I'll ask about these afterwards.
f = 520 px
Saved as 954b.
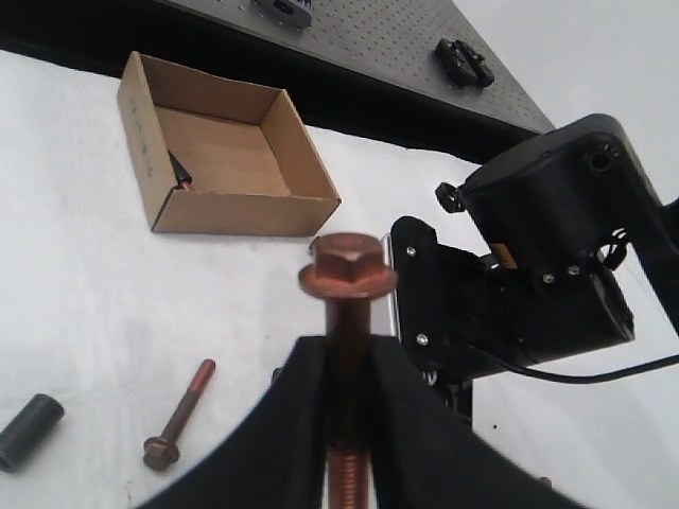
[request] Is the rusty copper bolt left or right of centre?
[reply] left
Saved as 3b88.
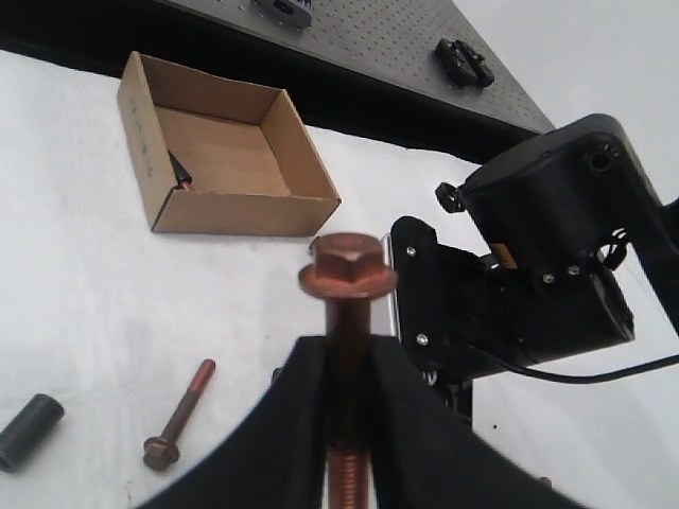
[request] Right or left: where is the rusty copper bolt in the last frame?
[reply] left
